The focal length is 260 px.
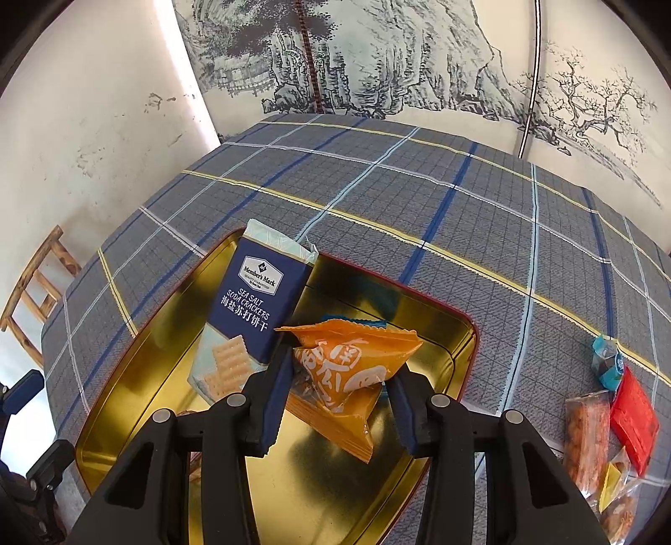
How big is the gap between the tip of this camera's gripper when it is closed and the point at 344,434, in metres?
0.04

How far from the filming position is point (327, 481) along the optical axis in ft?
0.40

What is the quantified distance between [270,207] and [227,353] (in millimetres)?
183

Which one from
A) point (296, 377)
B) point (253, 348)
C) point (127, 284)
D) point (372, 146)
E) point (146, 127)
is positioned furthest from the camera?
point (146, 127)

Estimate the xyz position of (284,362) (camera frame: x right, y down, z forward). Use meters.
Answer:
(-0.021, 0.032, 0.099)

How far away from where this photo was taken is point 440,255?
0.20m

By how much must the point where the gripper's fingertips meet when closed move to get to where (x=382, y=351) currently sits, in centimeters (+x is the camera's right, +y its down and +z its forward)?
(1.6, -1.1, -3.6)

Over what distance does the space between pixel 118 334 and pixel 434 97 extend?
65.3cm

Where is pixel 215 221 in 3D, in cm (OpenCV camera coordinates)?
(-14.2, -7.4, 27.4)

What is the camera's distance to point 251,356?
0.440 ft

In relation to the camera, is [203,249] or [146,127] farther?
[146,127]

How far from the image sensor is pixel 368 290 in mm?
151

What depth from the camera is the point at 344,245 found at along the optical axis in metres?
0.22

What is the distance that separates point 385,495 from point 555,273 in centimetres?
23.2

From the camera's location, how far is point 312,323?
0.590ft

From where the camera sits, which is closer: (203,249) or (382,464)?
(382,464)

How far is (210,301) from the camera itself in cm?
18.2

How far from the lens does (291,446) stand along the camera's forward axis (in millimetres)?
136

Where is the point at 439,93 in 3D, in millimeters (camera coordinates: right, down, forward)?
(212, -393, 393)

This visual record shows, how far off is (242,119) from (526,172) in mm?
813

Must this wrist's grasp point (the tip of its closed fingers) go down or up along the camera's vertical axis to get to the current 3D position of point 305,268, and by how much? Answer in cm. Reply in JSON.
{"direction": "up", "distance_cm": 4.5}

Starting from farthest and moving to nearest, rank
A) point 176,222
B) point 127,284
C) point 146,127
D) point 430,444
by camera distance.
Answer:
point 146,127
point 176,222
point 127,284
point 430,444

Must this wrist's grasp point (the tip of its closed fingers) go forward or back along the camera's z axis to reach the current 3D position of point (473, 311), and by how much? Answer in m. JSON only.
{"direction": "forward", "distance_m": 0.042}

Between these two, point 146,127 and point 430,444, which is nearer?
point 430,444

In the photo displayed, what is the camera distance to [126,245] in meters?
0.29

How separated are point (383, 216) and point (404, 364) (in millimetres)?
174

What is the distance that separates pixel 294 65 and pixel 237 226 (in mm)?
527
